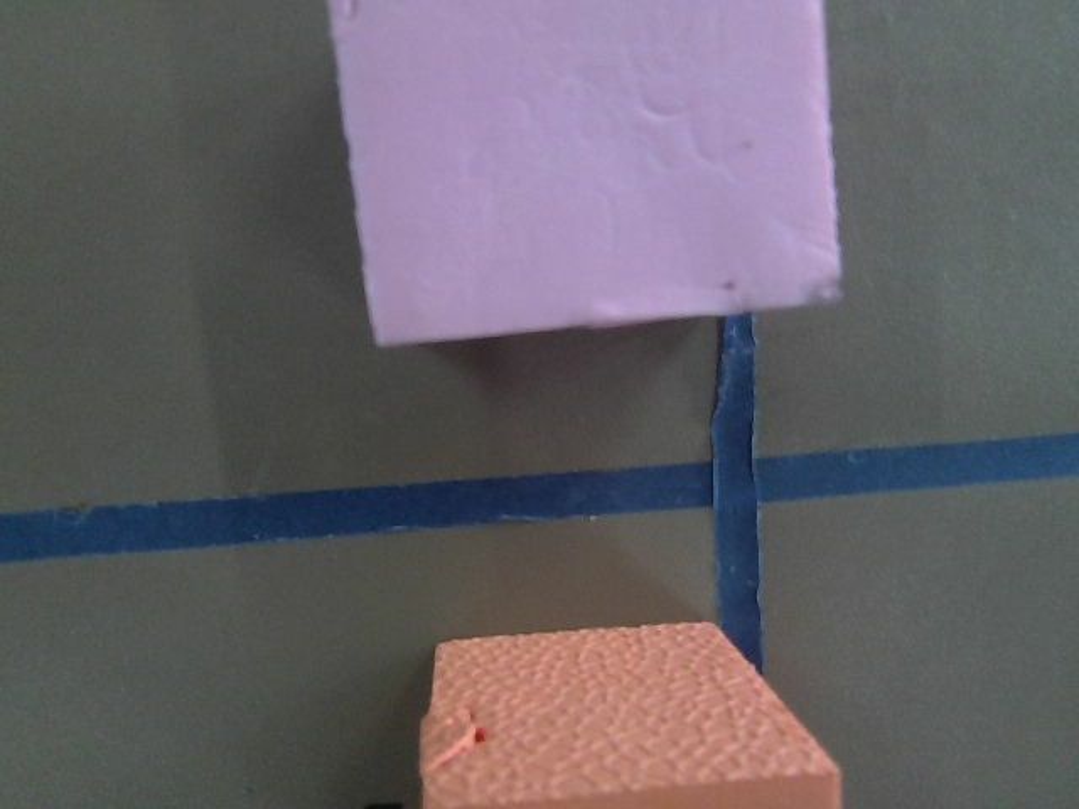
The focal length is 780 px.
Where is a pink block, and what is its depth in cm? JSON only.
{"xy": [570, 160], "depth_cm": 9.9}
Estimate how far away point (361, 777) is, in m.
0.166
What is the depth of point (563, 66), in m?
0.097
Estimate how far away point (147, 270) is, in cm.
15.2
